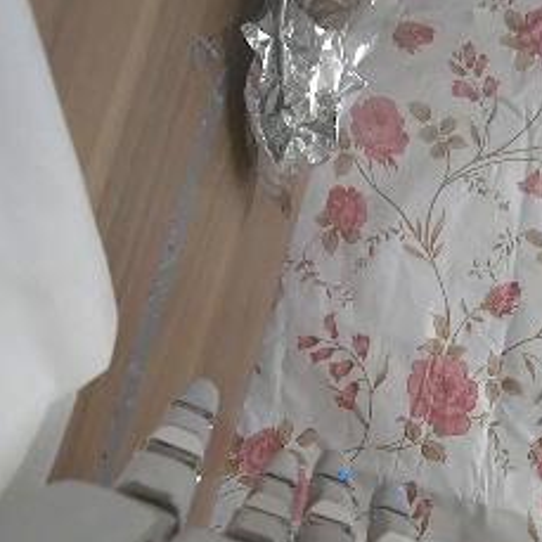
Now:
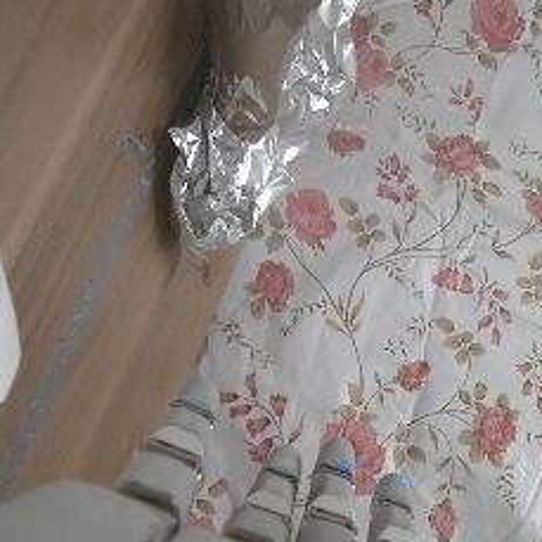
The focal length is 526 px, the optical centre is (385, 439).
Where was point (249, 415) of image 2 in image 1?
[332, 358]
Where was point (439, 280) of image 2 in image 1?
[526, 187]
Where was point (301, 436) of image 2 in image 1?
[387, 377]
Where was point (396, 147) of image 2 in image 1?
[470, 33]
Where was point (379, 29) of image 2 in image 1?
out of view
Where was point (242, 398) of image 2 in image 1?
[323, 342]
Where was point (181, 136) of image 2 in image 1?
[253, 34]
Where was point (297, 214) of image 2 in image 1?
[363, 128]
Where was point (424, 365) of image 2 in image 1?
[515, 287]
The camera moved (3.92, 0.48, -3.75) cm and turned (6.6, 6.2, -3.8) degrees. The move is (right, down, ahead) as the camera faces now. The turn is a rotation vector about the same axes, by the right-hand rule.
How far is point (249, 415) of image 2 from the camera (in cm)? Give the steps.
Match in image 1: (332, 358)
Lens distortion: small, but non-square pixels can throw off triangulation
Estimated depth: about 59.9 cm
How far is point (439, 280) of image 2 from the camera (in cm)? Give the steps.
Match in image 1: (526, 187)
Lens distortion: small, but non-square pixels can throw off triangulation
Estimated depth: about 67.0 cm
